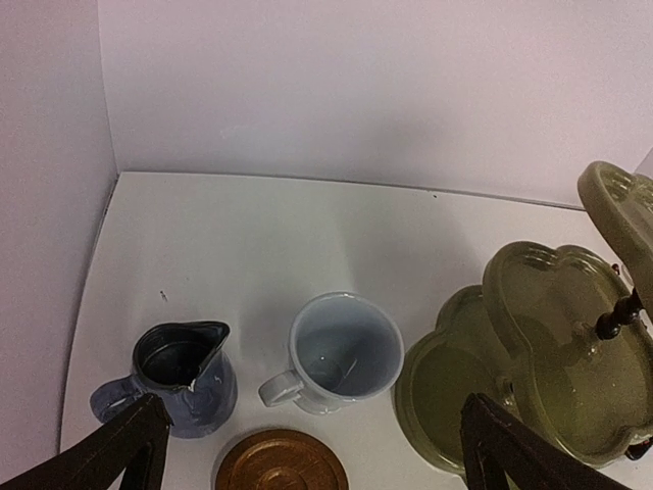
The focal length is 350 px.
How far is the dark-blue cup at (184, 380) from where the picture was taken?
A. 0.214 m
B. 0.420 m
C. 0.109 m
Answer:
A. 0.214 m
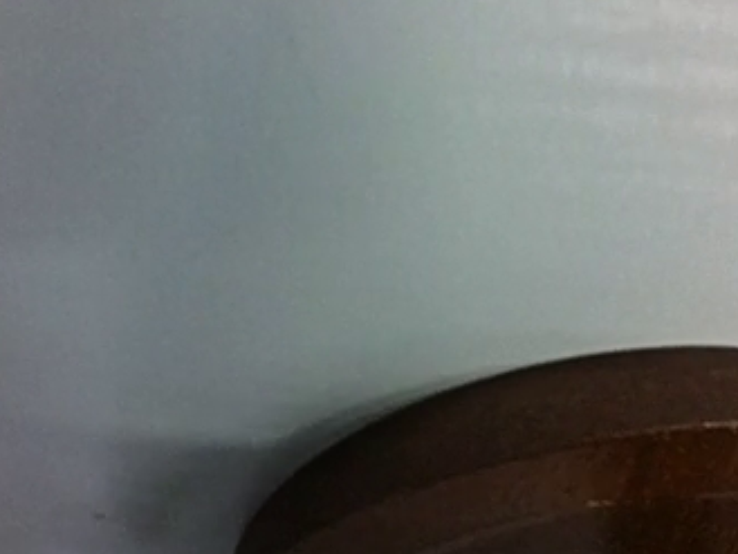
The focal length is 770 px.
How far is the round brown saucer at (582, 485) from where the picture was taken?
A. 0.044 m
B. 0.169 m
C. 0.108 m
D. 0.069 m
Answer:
D. 0.069 m
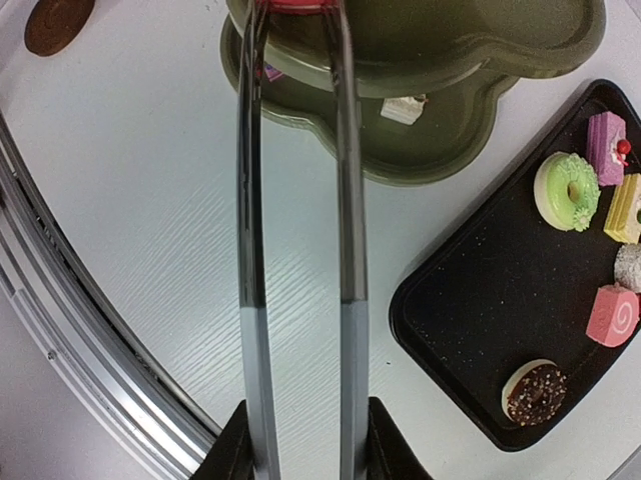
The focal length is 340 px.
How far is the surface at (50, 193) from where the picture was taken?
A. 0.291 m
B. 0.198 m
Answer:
A. 0.291 m
